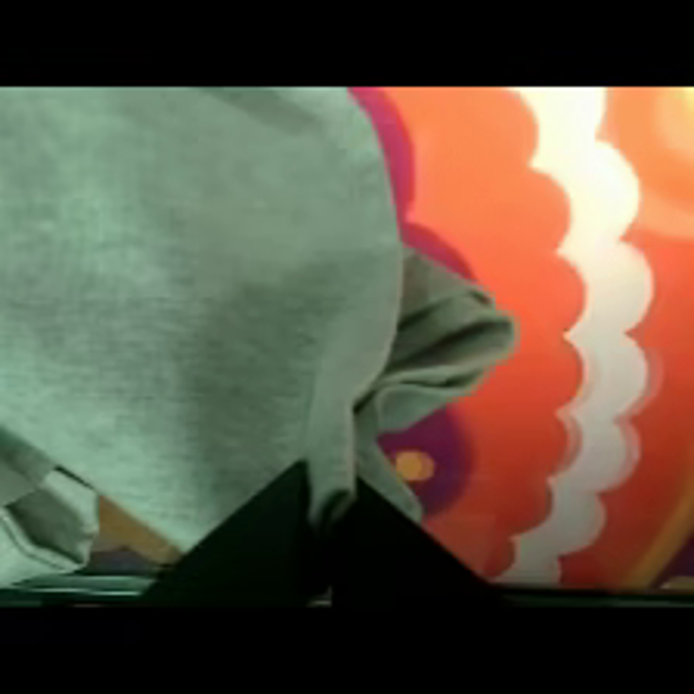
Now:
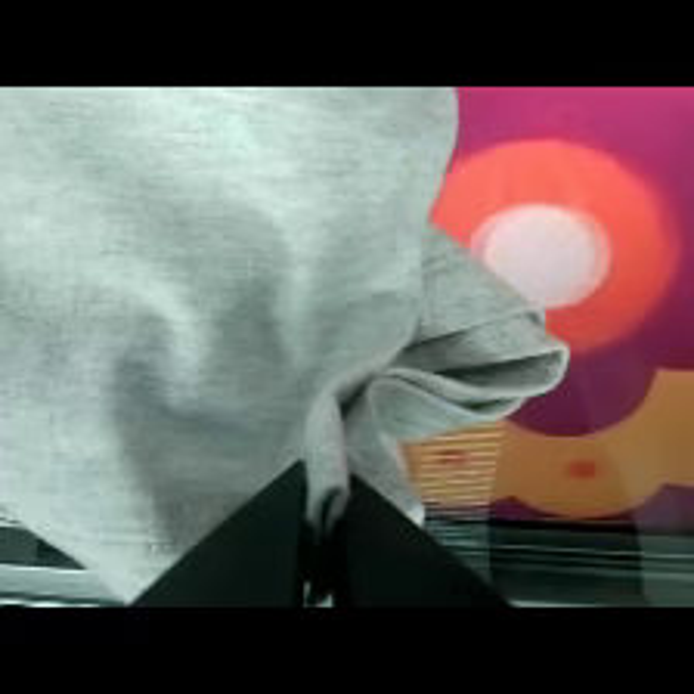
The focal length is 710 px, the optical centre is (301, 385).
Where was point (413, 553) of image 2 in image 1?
on the gripper
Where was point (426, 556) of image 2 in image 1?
on the gripper
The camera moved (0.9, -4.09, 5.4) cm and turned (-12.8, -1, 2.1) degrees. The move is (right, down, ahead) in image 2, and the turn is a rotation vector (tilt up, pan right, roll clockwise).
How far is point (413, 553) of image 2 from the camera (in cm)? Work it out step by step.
Match in image 1: it moves with the camera, so can't triangulate
Depth ≈ 11.5 cm
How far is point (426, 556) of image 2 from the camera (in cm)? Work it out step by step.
Match in image 1: it moves with the camera, so can't triangulate
Depth ≈ 11.5 cm
